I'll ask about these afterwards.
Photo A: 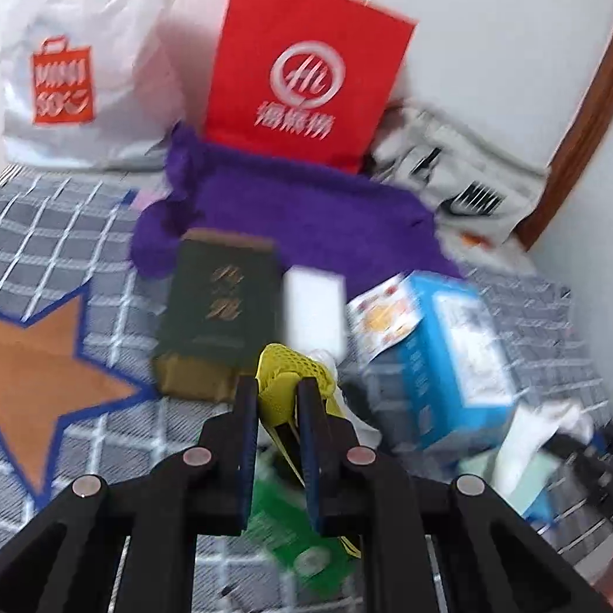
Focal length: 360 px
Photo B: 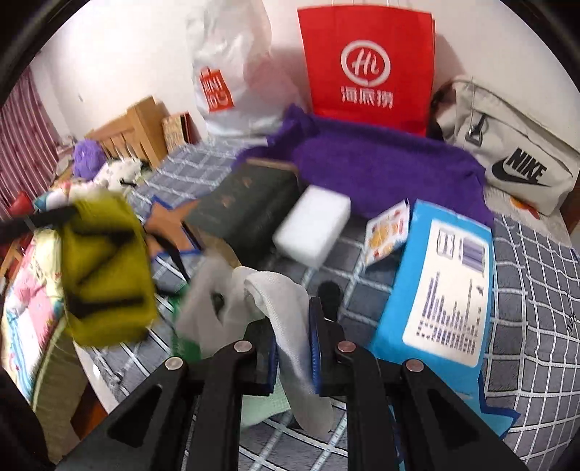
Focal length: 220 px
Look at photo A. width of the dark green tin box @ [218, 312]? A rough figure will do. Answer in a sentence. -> To grasp the dark green tin box @ [218, 312], the gripper must open about 3 inches.
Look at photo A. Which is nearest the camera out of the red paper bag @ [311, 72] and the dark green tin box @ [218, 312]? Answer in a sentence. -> Of the red paper bag @ [311, 72] and the dark green tin box @ [218, 312], the camera is closer to the dark green tin box.
